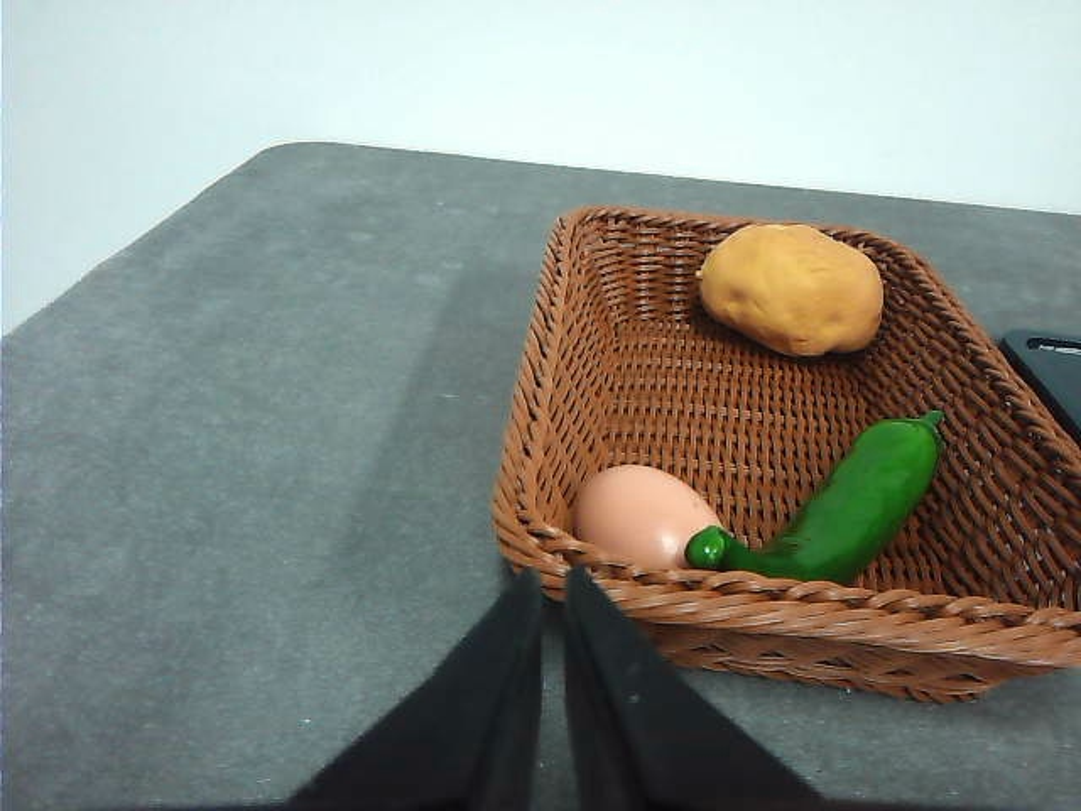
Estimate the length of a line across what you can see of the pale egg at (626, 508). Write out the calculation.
Actual size ≈ 4.1 cm
Endpoints: (585, 485), (688, 542)
Size in the image = sqrt((688 - 585)^2 + (542 - 485)^2) = 118 px
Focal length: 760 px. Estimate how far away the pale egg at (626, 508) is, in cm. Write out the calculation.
Depth = focal length * actual size / size in the image = 760 * 4.1 / 118 = 26.4 cm
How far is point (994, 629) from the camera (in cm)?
19.9
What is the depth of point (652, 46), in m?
0.654
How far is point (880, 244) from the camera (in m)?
0.417
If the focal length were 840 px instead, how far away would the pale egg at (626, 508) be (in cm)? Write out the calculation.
Depth = focal length * actual size / size in the image = 840 * 4.1 / 118 = 29.2 cm
